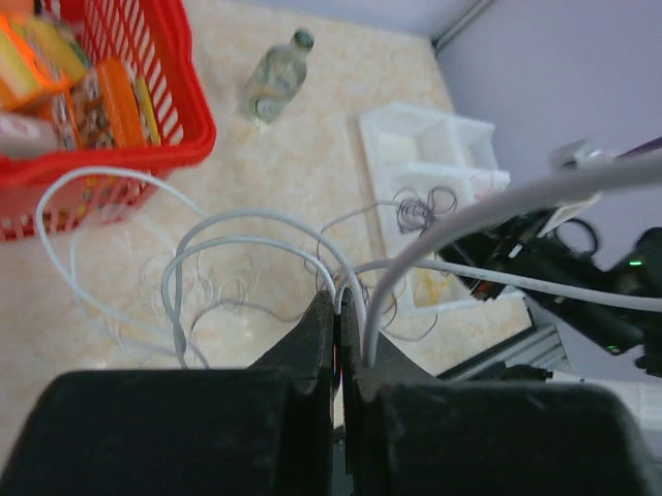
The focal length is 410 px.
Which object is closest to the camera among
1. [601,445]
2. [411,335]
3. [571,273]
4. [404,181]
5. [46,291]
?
[601,445]

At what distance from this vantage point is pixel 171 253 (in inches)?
20.18

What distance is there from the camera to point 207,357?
0.502 metres

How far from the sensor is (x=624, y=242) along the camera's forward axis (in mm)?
759

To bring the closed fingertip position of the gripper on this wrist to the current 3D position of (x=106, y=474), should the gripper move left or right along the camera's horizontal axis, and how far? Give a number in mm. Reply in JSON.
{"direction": "left", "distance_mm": 18}

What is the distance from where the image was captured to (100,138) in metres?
0.376

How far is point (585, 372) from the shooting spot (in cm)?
86.5

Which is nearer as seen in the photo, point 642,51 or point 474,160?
point 642,51

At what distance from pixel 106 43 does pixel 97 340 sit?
1.052 ft

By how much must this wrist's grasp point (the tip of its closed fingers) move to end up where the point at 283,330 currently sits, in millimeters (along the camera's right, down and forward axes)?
(-74, 95, 415)

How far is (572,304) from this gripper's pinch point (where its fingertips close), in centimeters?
27.4

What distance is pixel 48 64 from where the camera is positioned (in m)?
0.387

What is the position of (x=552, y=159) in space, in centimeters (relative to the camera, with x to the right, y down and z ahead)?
(17.4, -7.2, 32.2)

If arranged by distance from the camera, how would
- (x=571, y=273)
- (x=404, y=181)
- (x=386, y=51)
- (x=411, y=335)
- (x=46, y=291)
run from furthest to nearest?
1. (x=386, y=51)
2. (x=404, y=181)
3. (x=411, y=335)
4. (x=46, y=291)
5. (x=571, y=273)

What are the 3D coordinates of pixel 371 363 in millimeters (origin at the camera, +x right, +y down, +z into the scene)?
(7, 23, 82)

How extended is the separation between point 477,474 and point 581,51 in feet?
3.123

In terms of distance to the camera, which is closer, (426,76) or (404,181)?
(404,181)

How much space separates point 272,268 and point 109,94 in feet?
0.969

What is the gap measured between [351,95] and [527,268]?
1.755 ft

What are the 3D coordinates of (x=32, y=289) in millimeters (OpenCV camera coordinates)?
(-324, 44, 427)

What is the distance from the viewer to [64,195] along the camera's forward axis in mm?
331

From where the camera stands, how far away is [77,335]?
0.437 meters

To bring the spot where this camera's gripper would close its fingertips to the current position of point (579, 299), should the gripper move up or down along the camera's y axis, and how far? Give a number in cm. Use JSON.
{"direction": "down", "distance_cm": 2.2}

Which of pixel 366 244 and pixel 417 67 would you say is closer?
pixel 366 244

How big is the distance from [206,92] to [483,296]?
488 mm

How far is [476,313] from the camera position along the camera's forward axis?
2.558ft

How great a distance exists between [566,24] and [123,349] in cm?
94.0
